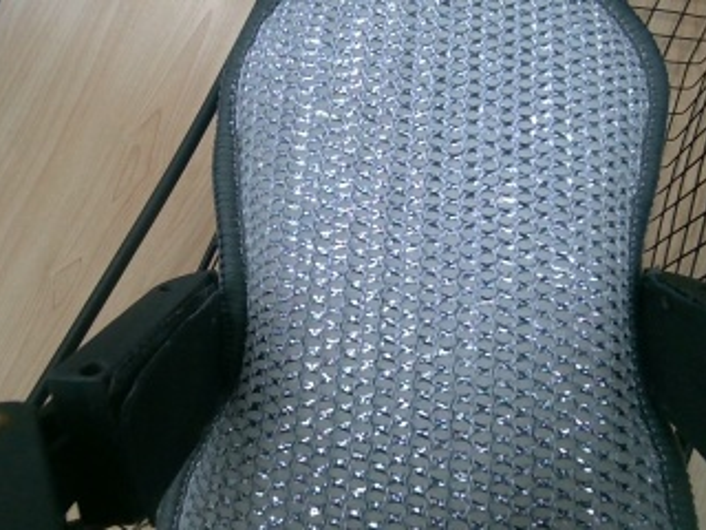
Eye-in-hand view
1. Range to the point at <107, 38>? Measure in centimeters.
I'd say 32.4 cm.
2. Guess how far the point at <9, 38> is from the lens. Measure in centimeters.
About 35.3 cm.
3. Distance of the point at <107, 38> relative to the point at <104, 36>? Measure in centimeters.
I'd say 0.3 cm.
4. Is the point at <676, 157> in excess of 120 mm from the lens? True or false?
True
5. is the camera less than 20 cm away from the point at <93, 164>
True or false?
False
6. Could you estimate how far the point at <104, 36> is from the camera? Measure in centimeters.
It's about 32.5 cm away.
